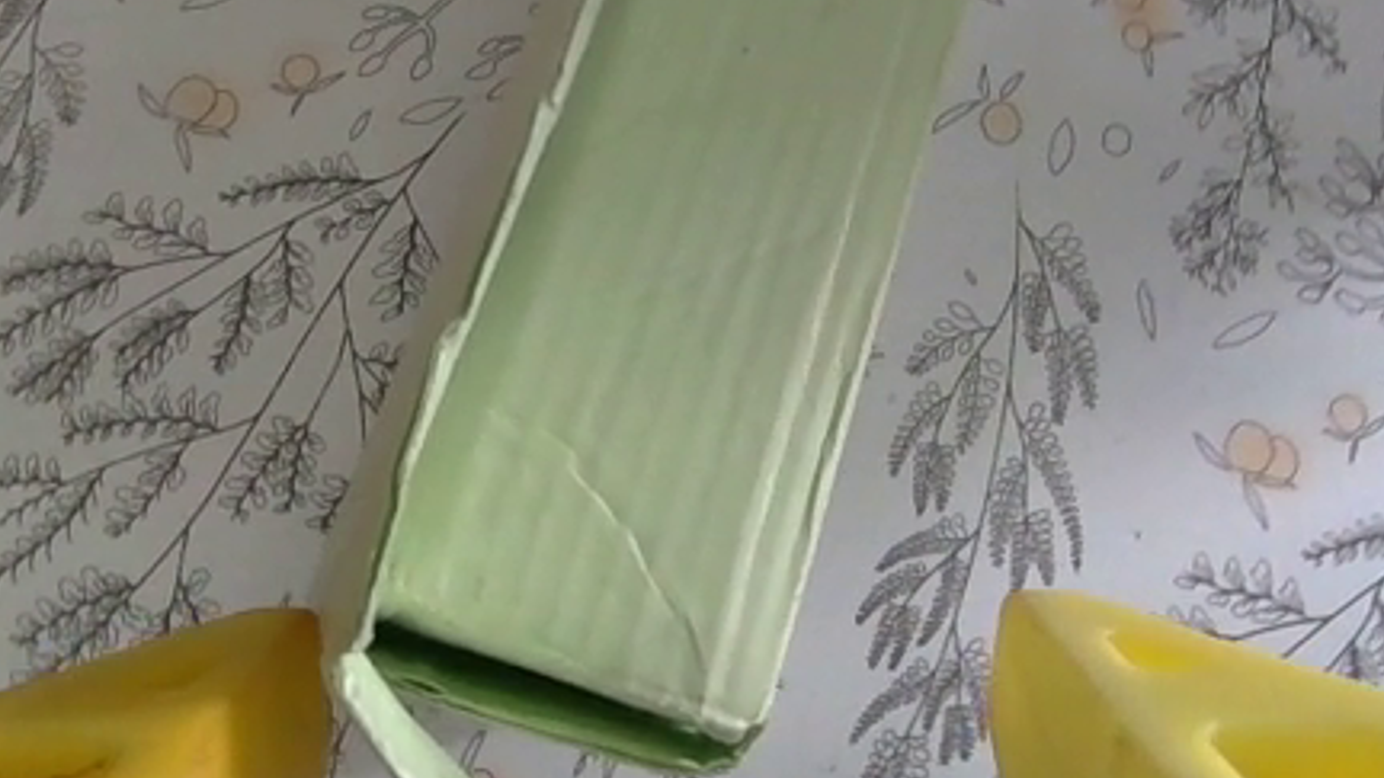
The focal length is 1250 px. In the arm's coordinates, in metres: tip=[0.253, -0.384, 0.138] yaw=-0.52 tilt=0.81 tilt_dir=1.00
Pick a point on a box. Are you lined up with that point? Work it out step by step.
Box: at (728, 206)
Going straight down, the gripper lands at: (654, 664)
Error right in the picture ≈ 0.008 m
Error up in the picture ≈ 0.042 m
Picture right, in the arm's axes = (cos(yaw), sin(yaw)) = (cos(-0.52), sin(-0.52)) = (0.868, -0.497)
Picture up, in the arm's axes = (-sin(yaw), cos(yaw)) = (0.497, 0.868)
Move = error right × picture right + error up × picture up = 0.008 × (0.868, -0.497) + 0.042 × (0.497, 0.868) = (0.028, 0.032) m
New position = tip + move = (0.253, -0.384) + (0.028, 0.032) = (0.281, -0.352) m
Distance to move = √(0.028² + 0.032²) = 0.043 m
Lined up (within 0.02 m)? 0.043 ≥ 0.02, so no
